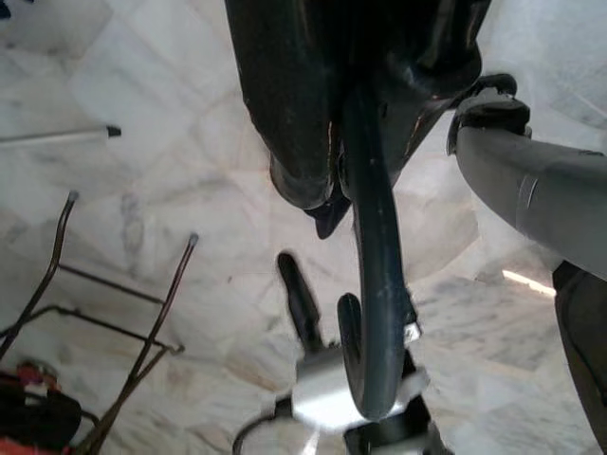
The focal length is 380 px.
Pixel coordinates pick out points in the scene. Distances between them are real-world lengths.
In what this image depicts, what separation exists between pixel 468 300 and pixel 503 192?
2.779 feet

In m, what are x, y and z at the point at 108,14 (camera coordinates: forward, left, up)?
(0.868, 0.444, 0.498)

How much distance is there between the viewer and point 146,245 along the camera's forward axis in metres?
1.196

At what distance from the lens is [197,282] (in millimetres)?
1241

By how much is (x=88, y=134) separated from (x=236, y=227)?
1.531 ft

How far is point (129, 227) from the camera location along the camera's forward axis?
3.831ft

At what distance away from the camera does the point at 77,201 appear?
3.776ft

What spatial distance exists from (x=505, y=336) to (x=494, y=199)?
0.961 meters

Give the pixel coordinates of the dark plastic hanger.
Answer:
[375, 314]

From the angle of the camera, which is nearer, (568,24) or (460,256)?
(568,24)

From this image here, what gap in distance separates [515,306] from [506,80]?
2.058ft

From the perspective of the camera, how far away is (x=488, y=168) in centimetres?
35.2

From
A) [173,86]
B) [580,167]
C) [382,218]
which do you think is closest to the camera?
[382,218]

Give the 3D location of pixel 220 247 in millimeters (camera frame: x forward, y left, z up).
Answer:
(1142, 247, -46)

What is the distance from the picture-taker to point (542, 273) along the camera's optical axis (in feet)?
3.287

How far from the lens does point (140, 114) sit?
0.966 m

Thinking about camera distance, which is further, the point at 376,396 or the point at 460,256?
the point at 460,256

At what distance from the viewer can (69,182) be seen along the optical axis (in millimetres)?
1118
